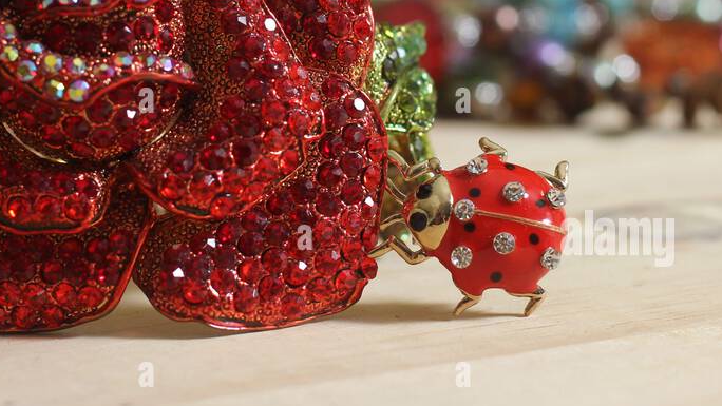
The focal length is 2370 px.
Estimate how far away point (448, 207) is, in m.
0.264
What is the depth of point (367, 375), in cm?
24.8
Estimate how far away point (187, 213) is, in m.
0.254
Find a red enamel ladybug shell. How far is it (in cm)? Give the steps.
Pixel: (501, 227)
Opposite edges: (499, 156), (499, 289)
Size in pixels = 289 − 156 = 133 px
Real size ≈ 1.5 cm
Distance from the camera = focal length × real size ÷ size in pixels = 2370 × 1.5 ÷ 133 = 26.7 cm
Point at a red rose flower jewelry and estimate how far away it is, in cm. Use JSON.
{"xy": [141, 61], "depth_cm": 25.3}
